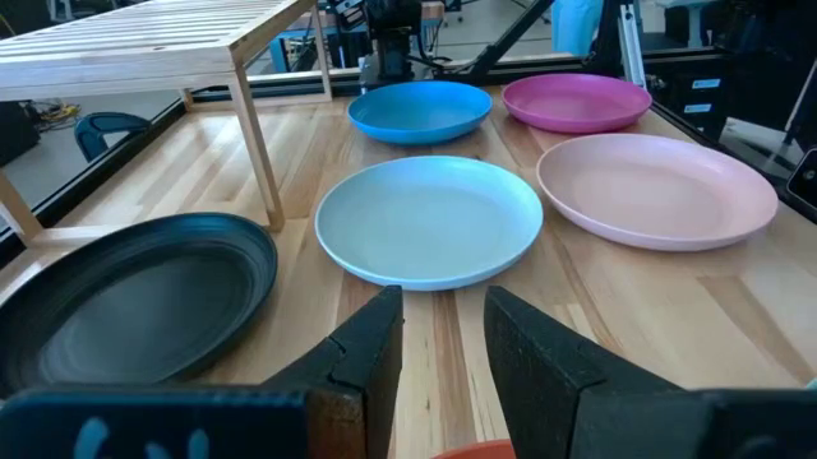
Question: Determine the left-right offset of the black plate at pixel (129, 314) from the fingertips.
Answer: left by 22.5 cm

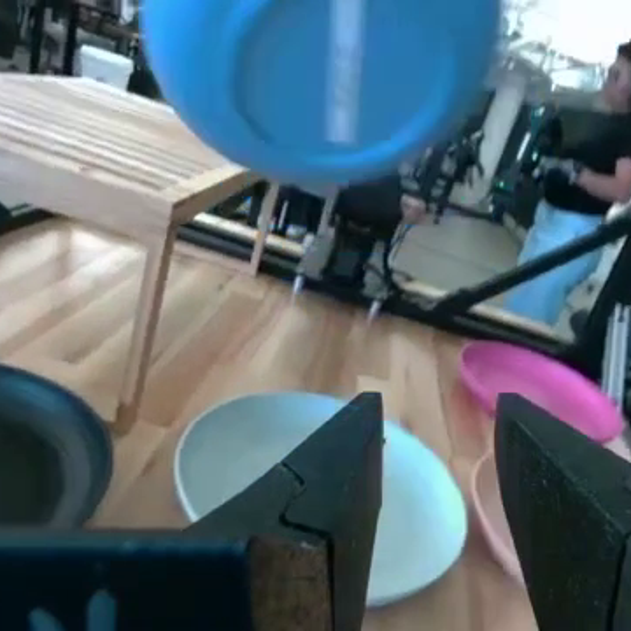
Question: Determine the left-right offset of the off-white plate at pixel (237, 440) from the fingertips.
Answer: left by 12.4 cm

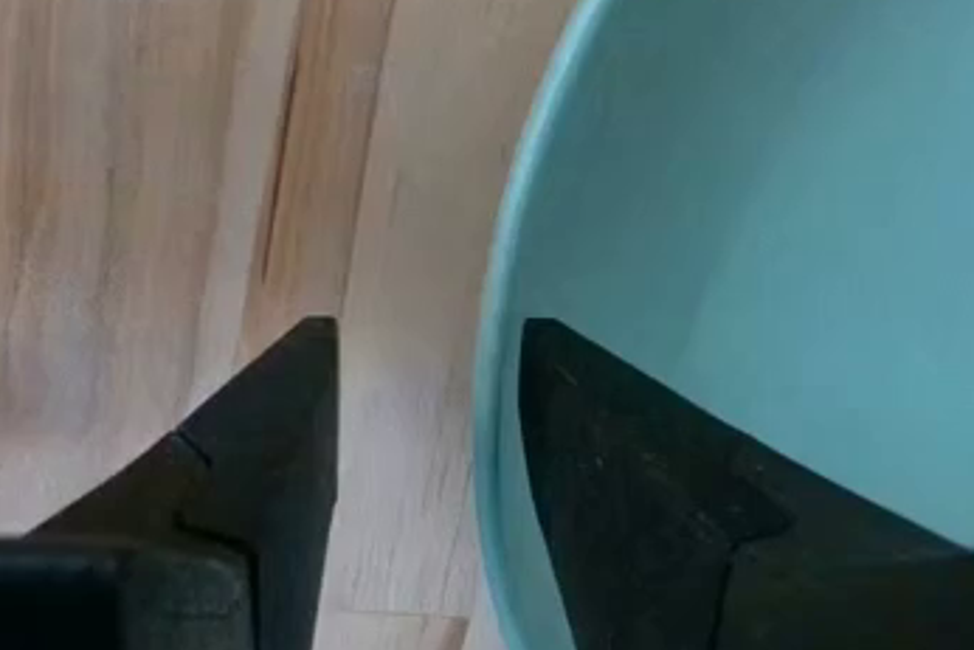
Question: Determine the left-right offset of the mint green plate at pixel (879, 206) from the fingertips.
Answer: right by 6.6 cm

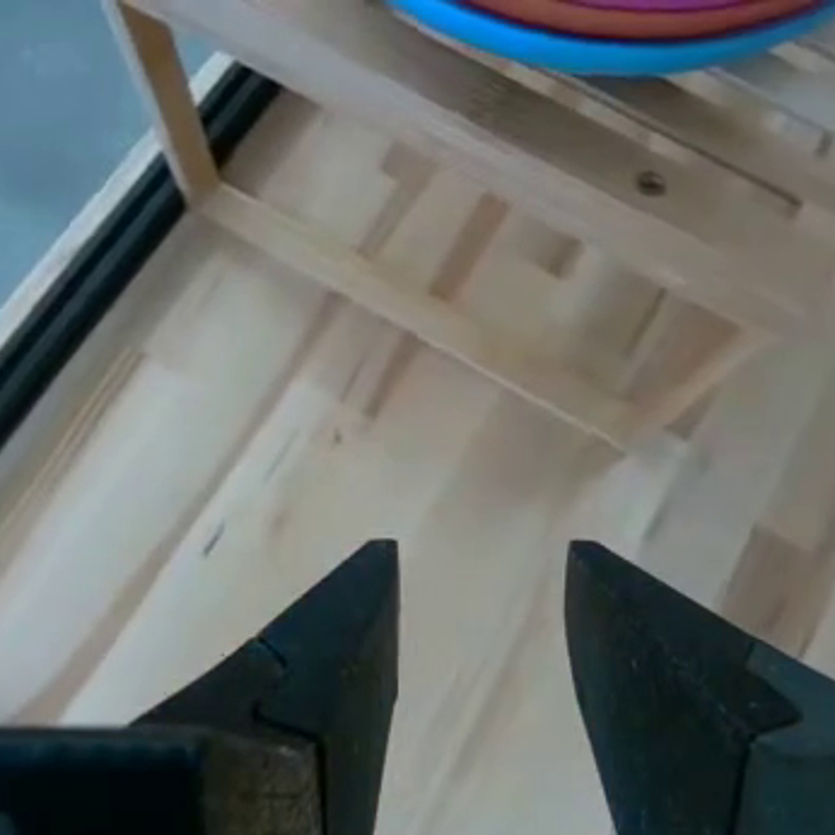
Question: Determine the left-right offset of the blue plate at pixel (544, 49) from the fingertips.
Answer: right by 1.9 cm

